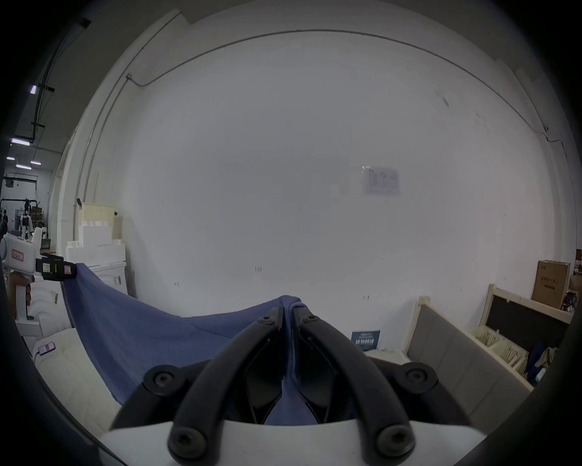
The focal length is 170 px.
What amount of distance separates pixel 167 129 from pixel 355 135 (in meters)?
1.512

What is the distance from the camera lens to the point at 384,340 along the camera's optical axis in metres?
0.827

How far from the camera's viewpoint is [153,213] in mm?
1082

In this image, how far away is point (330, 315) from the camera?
884mm

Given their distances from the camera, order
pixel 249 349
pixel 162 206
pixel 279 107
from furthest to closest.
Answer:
1. pixel 162 206
2. pixel 279 107
3. pixel 249 349

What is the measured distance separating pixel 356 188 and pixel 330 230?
270mm

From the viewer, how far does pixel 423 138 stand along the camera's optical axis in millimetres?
790

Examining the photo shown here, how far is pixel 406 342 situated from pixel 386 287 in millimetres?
407

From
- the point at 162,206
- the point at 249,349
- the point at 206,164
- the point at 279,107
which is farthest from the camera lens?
the point at 162,206

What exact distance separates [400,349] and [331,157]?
1226 mm

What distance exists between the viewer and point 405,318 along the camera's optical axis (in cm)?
81.3

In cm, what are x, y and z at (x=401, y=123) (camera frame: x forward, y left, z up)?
(81.1, -71.0, 70.5)

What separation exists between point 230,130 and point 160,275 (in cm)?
119.3

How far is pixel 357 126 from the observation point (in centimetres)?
85.9

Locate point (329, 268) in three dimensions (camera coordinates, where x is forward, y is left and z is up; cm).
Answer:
(88.9, -20.3, -18.9)

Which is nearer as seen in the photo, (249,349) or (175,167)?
(249,349)

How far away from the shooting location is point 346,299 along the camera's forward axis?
2.863ft

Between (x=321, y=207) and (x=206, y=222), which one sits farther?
(x=206, y=222)

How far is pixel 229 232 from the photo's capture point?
3.187 ft

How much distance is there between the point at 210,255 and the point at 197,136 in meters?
0.866

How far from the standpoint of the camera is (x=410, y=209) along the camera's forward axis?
82.1 cm

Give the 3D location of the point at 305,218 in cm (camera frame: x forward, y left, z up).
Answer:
(90.9, -7.3, 7.7)

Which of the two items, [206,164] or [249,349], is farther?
[206,164]
